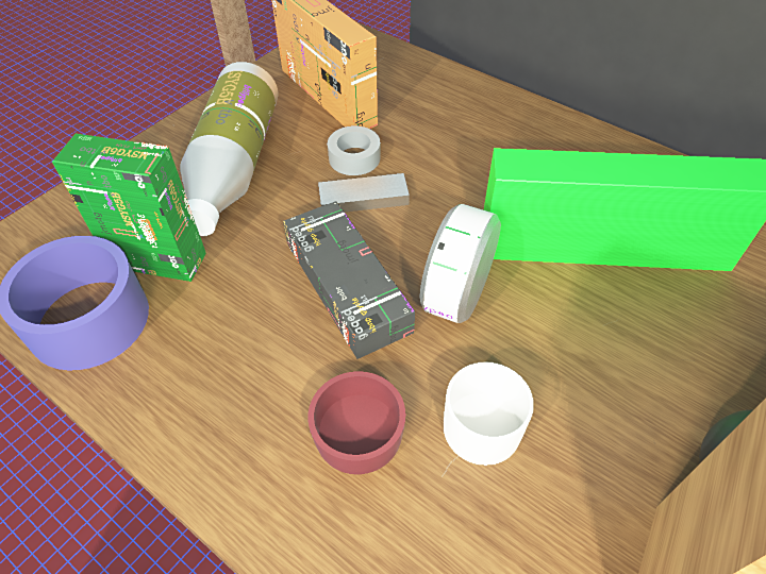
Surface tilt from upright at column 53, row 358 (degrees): 0 deg
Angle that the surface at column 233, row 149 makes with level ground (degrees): 40 deg
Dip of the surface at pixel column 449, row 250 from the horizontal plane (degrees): 31 deg
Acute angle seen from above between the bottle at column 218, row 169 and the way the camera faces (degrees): 6 deg
